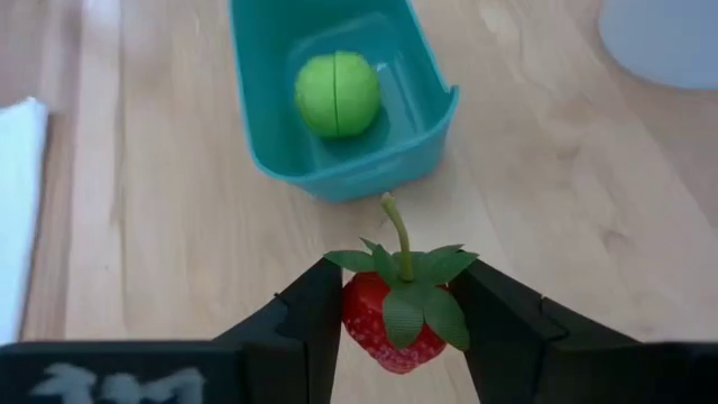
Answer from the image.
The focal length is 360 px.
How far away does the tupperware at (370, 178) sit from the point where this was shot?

Relative to the camera, the tupperware at (370, 178) sits at a depth of 18.6 cm.

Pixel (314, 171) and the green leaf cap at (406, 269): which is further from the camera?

Of pixel (314, 171) and the green leaf cap at (406, 269), the more distant from the viewpoint is pixel (314, 171).

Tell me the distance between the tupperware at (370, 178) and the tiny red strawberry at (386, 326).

The segment joining the tupperware at (370, 178) and the tiny red strawberry at (386, 326) has a length of 10.6 cm.

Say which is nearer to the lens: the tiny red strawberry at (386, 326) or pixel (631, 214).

Looking at the tiny red strawberry at (386, 326) and pixel (631, 214), what sits nearer the lens is the tiny red strawberry at (386, 326).

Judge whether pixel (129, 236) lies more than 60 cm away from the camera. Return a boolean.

false

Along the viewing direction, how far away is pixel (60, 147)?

From the viewpoint of this photo, pixel (60, 147) is 30.1 cm away.

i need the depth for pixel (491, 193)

The range from the camera to pixel (491, 193) is 20.3 cm.

